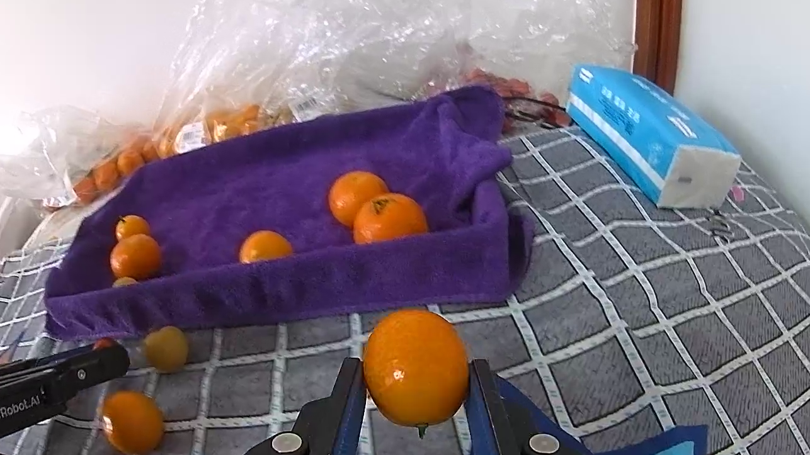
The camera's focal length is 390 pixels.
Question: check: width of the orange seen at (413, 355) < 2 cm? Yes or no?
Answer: no

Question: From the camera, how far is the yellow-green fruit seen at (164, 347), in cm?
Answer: 17.8 cm

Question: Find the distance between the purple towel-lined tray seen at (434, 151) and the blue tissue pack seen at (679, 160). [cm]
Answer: 19.1 cm

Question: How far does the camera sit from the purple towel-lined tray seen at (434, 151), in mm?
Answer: 309 mm

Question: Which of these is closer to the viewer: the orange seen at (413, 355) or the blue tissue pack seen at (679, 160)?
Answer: the orange

